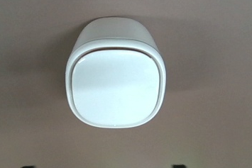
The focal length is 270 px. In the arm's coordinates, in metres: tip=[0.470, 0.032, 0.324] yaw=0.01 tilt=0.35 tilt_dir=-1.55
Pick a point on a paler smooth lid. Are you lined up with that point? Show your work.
Paler smooth lid: at (117, 88)
Where the gripper would land: (114, 37)
Offset right in the image ≈ 0.001 m
Offset up in the image ≈ -0.066 m
Image right, in the arm's axes = (cos(yaw), sin(yaw)) = (cos(0.01), sin(0.01)) = (1.000, 0.010)
Image up, in the arm's axes = (-sin(yaw), cos(yaw)) = (-0.010, 1.000)
Move = offset right × image right + offset up × image up = 0.001 × (1.000, 0.010) + (-0.066) × (-0.010, 1.000) = (0.002, -0.066) m
Goal = tip + move = (0.470, 0.032) + (0.002, -0.066) = (0.472, -0.034) m
Length of the move = √(0.002² + (-0.066)²) = 0.066 m
Lined up (within 0.02 m)? 0.066 ≥ 0.02, so no
